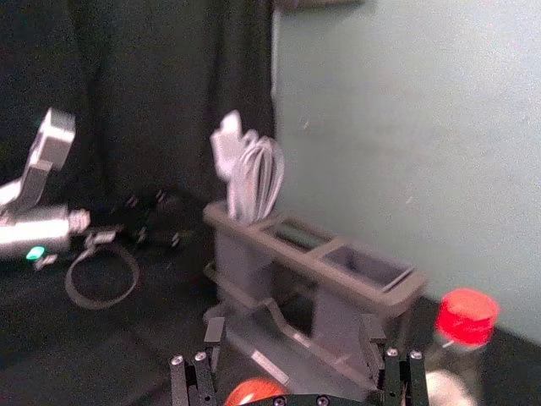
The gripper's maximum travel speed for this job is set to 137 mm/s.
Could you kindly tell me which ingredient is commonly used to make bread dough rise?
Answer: Yeast
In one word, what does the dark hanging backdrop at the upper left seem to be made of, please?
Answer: Fabric
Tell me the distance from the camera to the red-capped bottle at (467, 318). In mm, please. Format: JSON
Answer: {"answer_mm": 206}
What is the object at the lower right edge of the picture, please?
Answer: A clear bottle with a red cap
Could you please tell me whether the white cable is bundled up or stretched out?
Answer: The white cable is bundled up into loops.
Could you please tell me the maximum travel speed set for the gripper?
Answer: 137 mm/s
